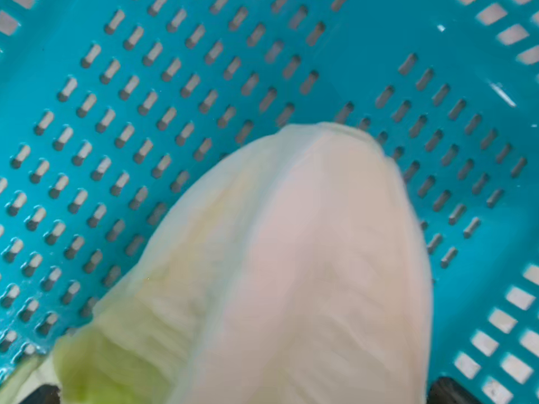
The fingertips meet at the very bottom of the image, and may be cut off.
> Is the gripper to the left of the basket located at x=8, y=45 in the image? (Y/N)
N
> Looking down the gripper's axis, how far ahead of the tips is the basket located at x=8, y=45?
7.6 cm
